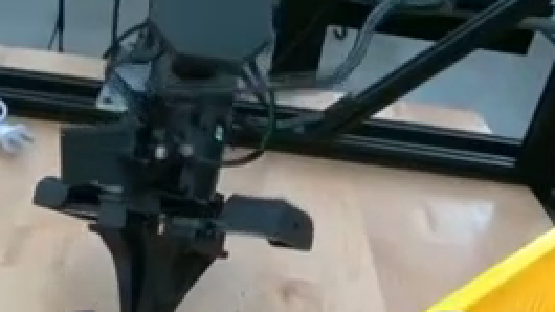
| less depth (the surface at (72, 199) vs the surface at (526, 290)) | The surface at (526, 290) |
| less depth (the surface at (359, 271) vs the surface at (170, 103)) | The surface at (170, 103) |
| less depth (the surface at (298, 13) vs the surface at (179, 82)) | The surface at (179, 82) |
